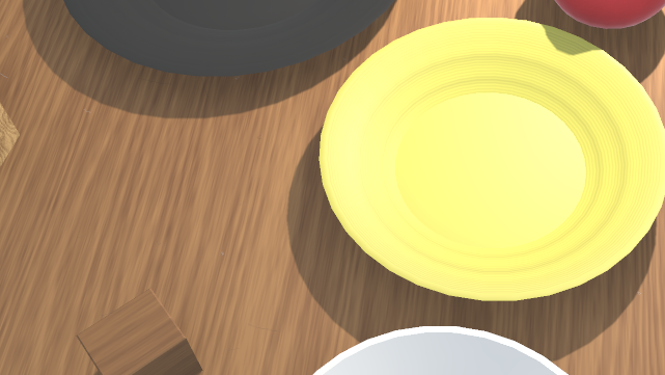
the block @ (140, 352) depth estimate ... 39.4 centimetres
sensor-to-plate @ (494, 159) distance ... 47.0 centimetres
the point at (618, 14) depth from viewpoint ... 48.0 centimetres
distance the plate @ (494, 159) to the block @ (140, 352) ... 19.5 centimetres
